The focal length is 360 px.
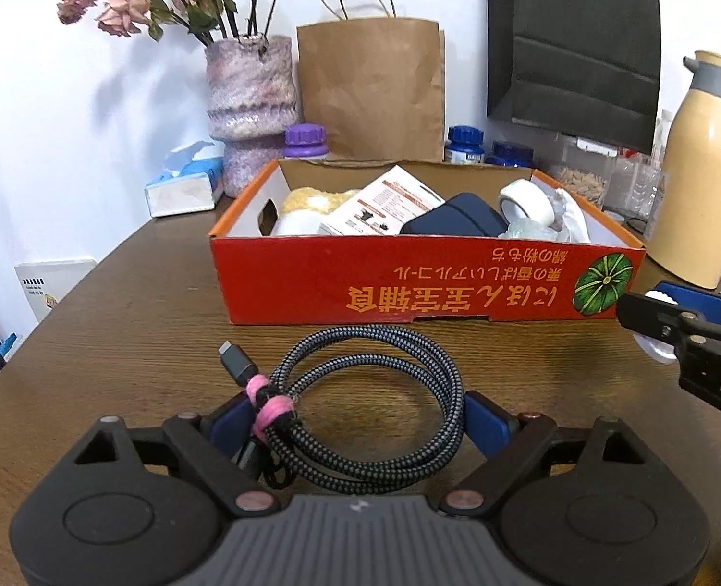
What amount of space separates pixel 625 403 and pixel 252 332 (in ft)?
0.885

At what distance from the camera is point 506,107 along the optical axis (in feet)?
1.387

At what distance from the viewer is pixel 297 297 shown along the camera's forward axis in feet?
0.788

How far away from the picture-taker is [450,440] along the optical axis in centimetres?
12.9

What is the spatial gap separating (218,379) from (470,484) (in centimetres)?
18.7

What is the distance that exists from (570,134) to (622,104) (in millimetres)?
113

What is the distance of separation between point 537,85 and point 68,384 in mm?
605

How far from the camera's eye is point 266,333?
250 mm

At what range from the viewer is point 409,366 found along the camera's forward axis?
0.570ft

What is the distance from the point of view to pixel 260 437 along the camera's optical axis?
0.129 m

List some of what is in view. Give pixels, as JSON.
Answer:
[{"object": "coiled braided cable", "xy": [387, 468]}]

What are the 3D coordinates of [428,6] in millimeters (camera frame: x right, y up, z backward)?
(106, 454, -423)

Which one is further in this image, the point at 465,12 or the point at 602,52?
the point at 465,12

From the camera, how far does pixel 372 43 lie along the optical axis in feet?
1.348

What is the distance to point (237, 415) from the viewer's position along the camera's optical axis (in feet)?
0.394

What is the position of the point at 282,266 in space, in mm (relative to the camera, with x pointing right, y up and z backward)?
(-50, 17, -225)

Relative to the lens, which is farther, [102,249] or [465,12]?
[102,249]

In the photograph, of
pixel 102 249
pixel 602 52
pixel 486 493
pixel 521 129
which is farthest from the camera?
pixel 102 249
